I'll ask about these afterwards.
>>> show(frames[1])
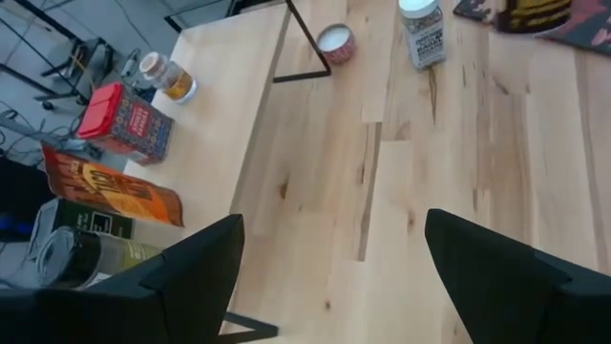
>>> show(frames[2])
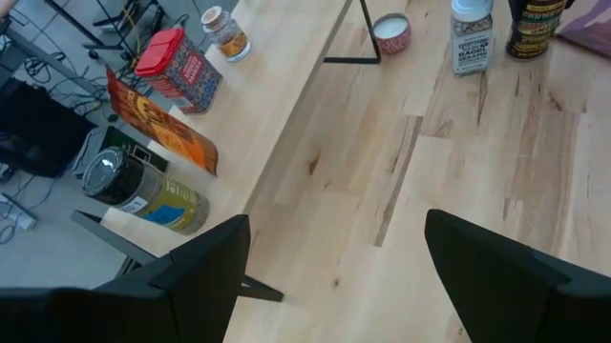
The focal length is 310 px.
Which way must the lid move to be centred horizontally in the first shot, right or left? right
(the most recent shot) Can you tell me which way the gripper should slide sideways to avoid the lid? right
